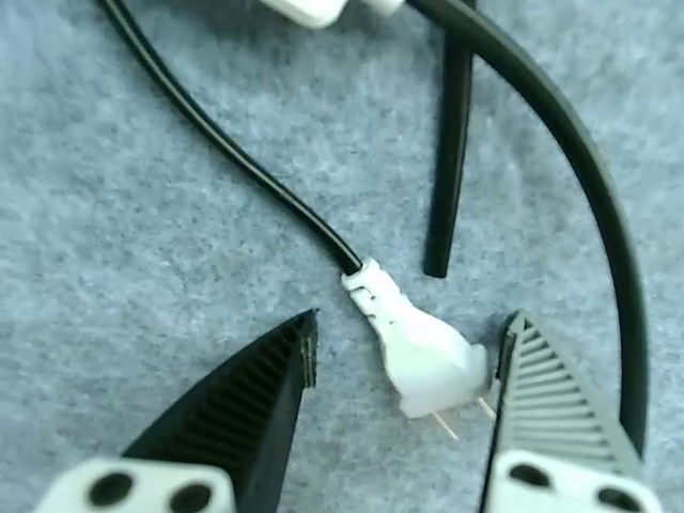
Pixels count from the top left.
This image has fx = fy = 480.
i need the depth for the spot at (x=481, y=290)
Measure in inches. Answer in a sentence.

The z-distance from the camera to the spot at (x=481, y=290) is 4.4 in.

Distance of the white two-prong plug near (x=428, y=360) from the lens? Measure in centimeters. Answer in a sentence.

The range from the camera to the white two-prong plug near (x=428, y=360) is 11.5 cm.

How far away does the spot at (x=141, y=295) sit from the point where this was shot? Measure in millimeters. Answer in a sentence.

The distance from the camera to the spot at (x=141, y=295) is 112 mm.

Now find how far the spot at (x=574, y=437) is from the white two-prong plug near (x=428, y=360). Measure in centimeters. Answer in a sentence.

The spot at (x=574, y=437) lies at a distance from the white two-prong plug near (x=428, y=360) of about 3.9 cm.

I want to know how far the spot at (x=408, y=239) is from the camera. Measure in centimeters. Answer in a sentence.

The spot at (x=408, y=239) sits 10.6 cm from the camera.

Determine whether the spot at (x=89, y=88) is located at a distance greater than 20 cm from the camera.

No

